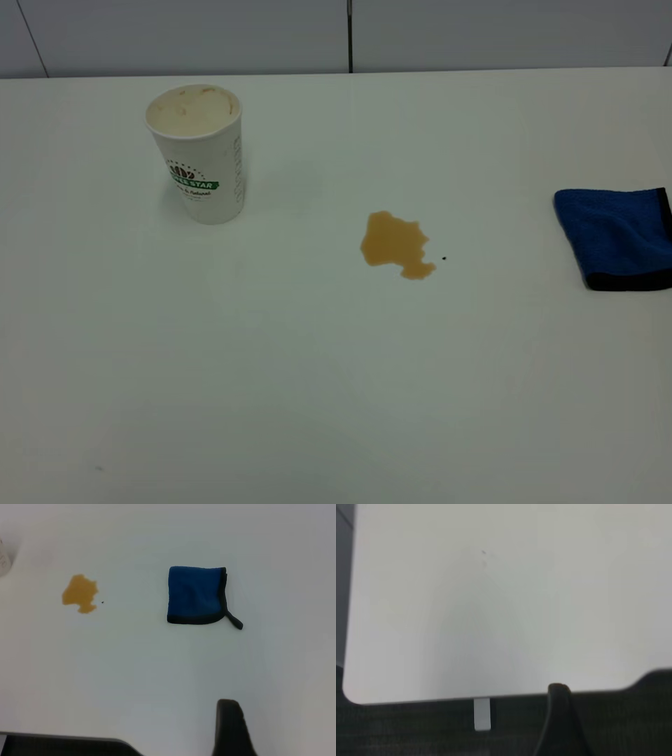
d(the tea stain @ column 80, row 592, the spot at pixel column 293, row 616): 37.9 cm
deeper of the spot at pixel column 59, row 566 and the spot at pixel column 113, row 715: The spot at pixel column 59, row 566
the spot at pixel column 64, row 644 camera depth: 54.6 cm
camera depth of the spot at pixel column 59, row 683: 50.8 cm
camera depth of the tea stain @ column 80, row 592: 60.6 cm
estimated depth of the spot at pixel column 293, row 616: 55.5 cm
